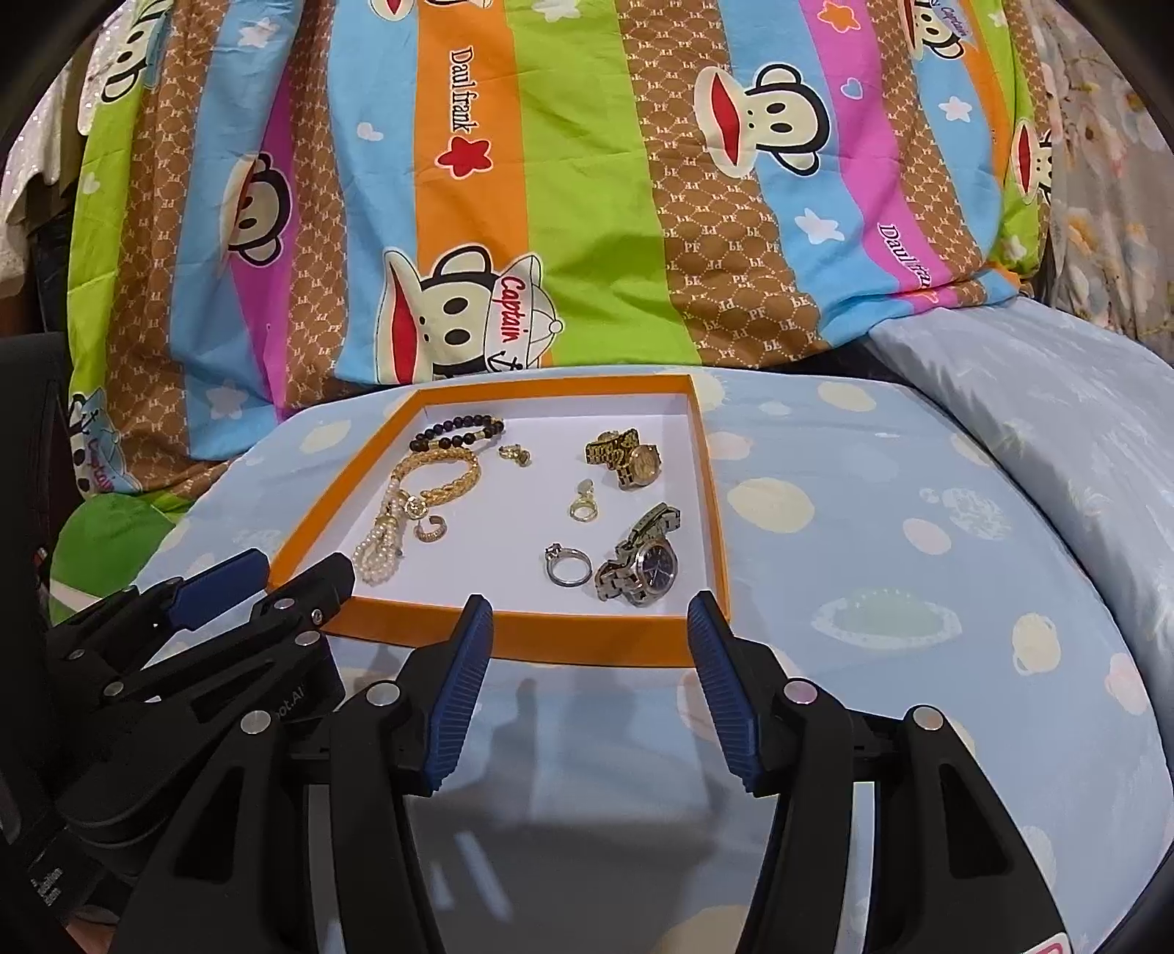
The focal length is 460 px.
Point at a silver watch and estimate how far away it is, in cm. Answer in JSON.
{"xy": [642, 571], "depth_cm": 18.7}
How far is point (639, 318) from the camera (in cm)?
46.3
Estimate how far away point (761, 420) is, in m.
0.30
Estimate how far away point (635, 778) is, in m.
0.13
